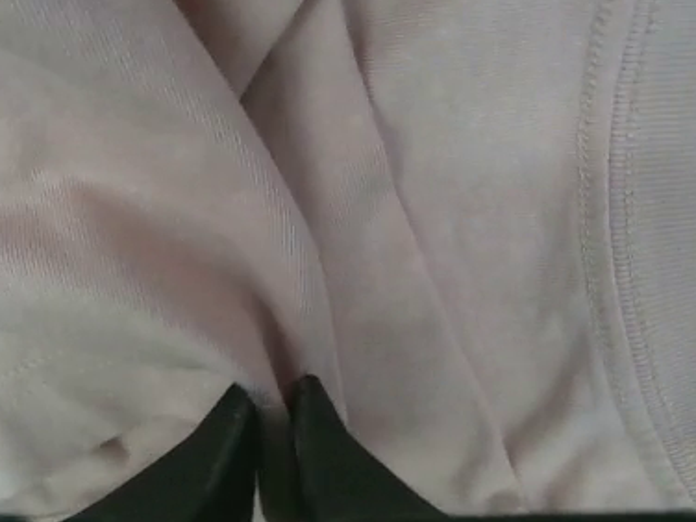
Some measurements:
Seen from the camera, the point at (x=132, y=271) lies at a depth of 134 millimetres.
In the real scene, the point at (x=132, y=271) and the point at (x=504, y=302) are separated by 74 millimetres, point to point.
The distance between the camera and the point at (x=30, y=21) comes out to 122 millimetres.
